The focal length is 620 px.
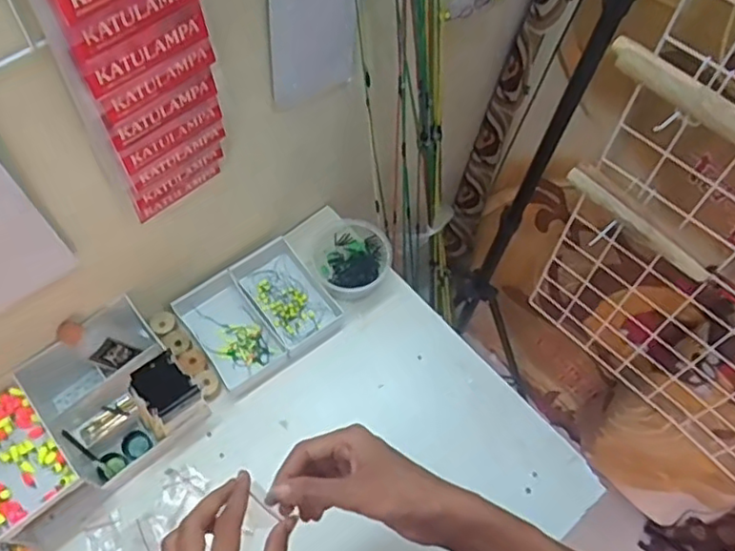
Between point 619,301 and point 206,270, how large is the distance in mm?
584

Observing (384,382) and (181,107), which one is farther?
(384,382)

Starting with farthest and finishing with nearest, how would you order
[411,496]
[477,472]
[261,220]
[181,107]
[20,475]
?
[261,220], [477,472], [20,475], [181,107], [411,496]

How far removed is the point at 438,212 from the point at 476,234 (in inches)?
17.92

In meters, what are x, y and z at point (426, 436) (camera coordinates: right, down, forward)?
(0.069, 0.189, 0.733)

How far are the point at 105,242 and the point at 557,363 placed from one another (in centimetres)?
98.7

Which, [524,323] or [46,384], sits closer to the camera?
[46,384]

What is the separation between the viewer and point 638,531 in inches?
52.89

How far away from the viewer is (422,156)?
745 mm

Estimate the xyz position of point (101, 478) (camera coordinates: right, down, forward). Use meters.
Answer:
(-0.294, 0.224, 0.666)

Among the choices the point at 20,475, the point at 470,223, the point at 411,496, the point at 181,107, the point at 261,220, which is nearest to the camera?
the point at 411,496

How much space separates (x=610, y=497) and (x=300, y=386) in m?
0.917

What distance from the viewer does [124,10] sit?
0.395m

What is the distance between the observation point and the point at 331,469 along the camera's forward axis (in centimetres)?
50.4

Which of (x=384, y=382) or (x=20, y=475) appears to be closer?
(x=20, y=475)

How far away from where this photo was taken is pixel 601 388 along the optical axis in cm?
130.5

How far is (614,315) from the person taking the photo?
0.942m

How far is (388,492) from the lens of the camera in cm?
44.9

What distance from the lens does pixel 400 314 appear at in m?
0.782

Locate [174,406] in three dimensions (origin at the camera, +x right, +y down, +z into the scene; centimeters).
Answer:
(-20.1, 13.7, 63.2)

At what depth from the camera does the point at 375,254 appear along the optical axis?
794 mm

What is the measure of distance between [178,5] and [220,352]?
1.433 ft

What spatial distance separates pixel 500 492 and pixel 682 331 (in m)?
0.350
